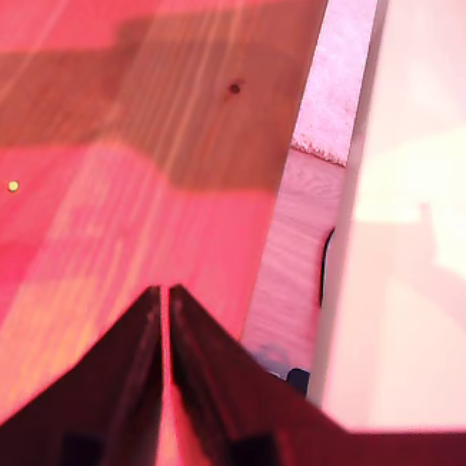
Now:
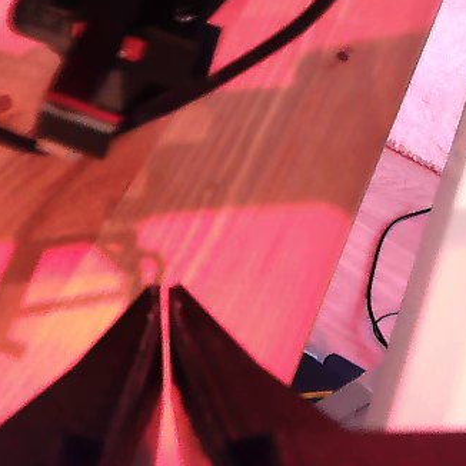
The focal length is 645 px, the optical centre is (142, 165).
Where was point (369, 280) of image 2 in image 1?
[320, 290]
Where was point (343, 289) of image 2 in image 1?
[296, 301]
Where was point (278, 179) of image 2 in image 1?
[187, 214]
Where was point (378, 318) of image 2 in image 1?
hidden
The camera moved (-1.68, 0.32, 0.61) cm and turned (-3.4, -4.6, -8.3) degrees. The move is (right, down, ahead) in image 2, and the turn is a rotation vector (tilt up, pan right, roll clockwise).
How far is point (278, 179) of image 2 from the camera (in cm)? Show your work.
In image 1: (187, 214)
Lens distortion: small
Corrected for the turn = (187, 214) rotated by (3.4, 4.6, 8.3) degrees = (234, 186)
Parallax in x = 234 - 278 = -44 px
Pixels from centre = 234 - 142 = 92 px
Depth = (focal length * move right - pixels from centre * move ahead) / parallax = (645 * (-1.68) - 92 * 0.61) / (-44) = (-1083.6 - 56.12) / (-44) = -1139.72 / (-44) = 25.9 cm
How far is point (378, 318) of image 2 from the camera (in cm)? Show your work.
In image 1: hidden, so can't triangulate
Depth: about 113.2 cm
